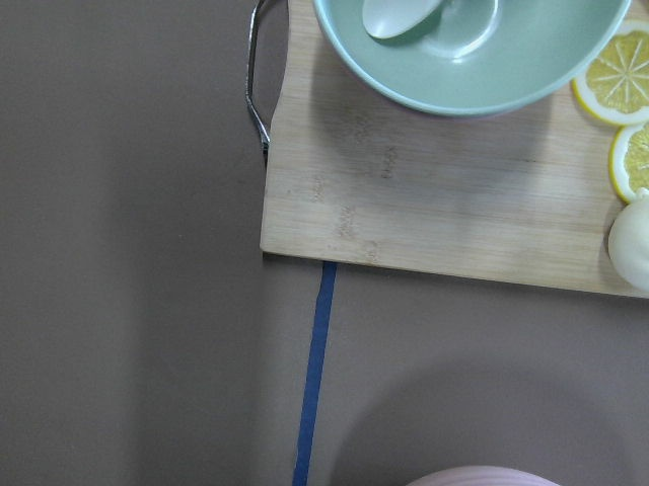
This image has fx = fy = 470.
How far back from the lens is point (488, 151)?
Maybe 27.5 cm.
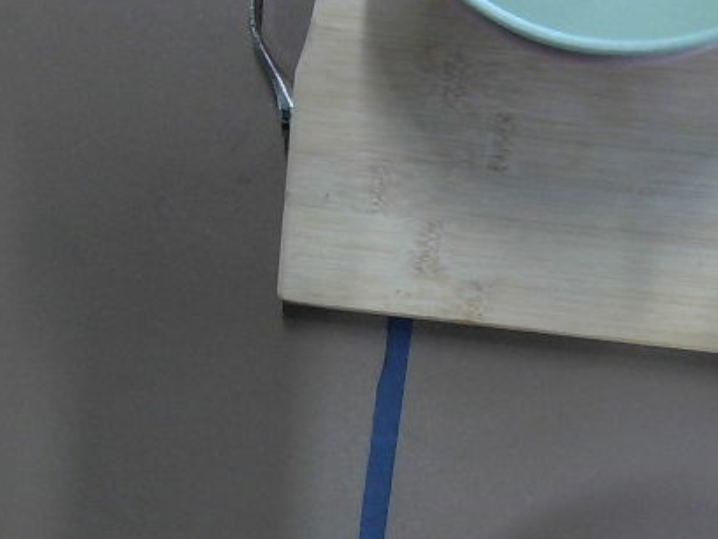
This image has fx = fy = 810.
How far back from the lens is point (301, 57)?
Maybe 27.8 cm.
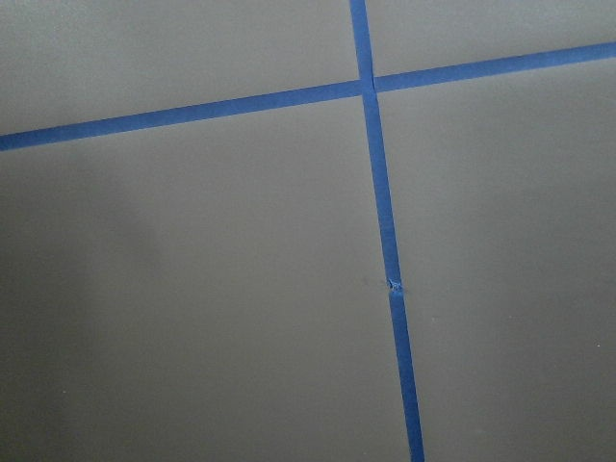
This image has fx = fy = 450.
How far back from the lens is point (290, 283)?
Maybe 30.6 cm.
